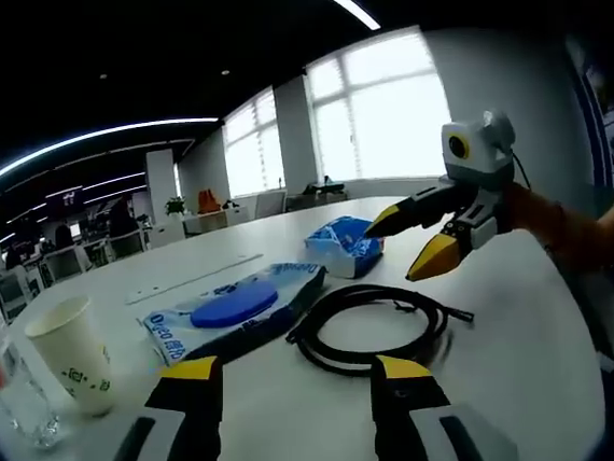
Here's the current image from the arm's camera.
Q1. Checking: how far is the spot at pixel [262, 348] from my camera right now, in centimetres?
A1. ~17.8 cm.

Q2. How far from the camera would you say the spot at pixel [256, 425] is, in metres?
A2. ~0.098 m.

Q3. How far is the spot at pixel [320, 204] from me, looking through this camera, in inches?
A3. ~96.1 in.

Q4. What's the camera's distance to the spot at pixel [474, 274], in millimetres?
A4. ~253 mm.

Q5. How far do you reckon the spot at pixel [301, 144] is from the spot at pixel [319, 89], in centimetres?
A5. ~82.8 cm.

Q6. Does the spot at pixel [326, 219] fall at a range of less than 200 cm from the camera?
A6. Yes.

